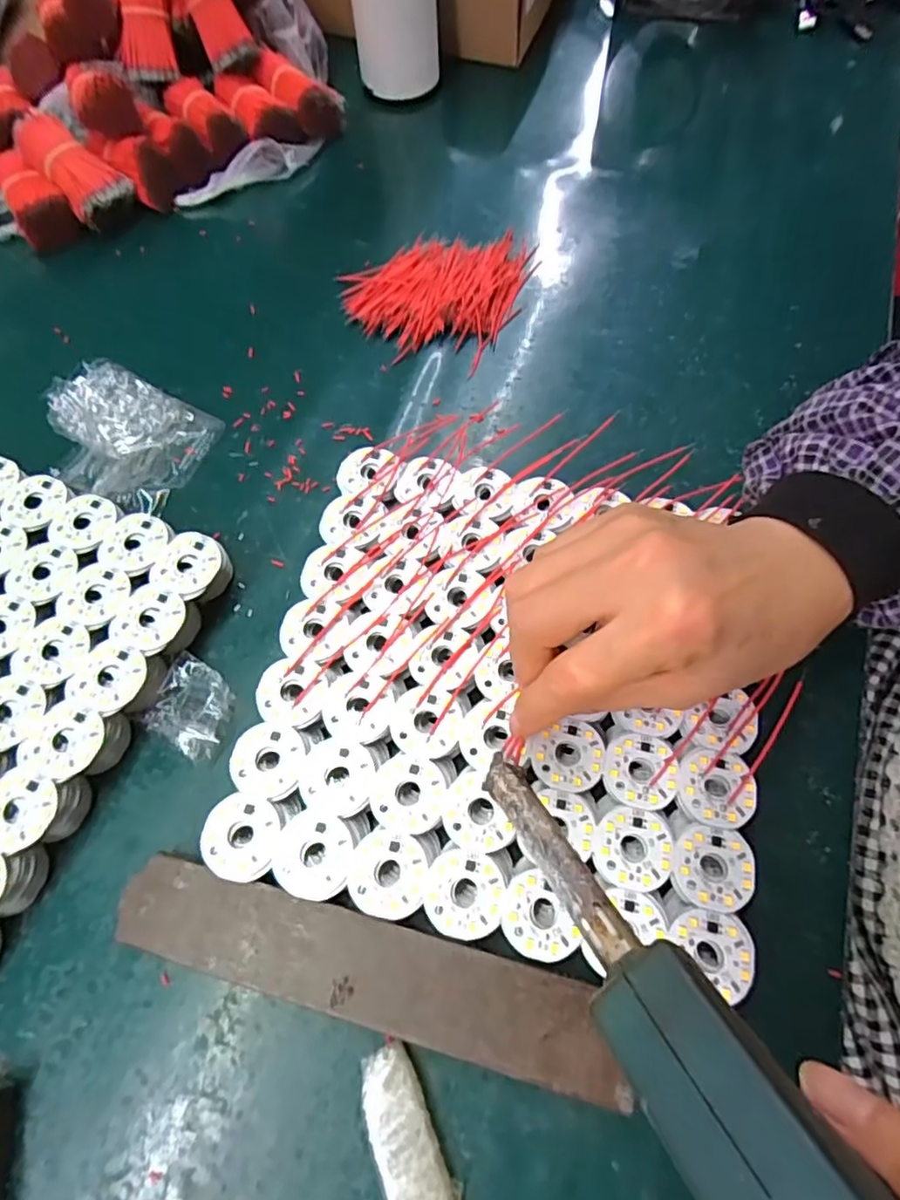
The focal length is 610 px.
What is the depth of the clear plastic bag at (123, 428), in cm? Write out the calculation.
Endpoints: (44, 396), (192, 475)
Actual size ≈ 9.3 cm
Size in the image = √((192 - 44)² + (475 - 396)²) = 168 px
Distance from the camera = focal length × actual size / size in the image = 610 × 9.3 / 168 = 33.8 cm
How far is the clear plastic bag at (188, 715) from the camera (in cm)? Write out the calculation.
Endpoints: (217, 671), (170, 746)
Actual size ≈ 4.1 cm
Size in the image = √((217 - 170)² + (746 - 671)²) = 89 px
Distance from the camera = focal length × actual size / size in the image = 610 × 4.1 / 89 = 28.1 cm
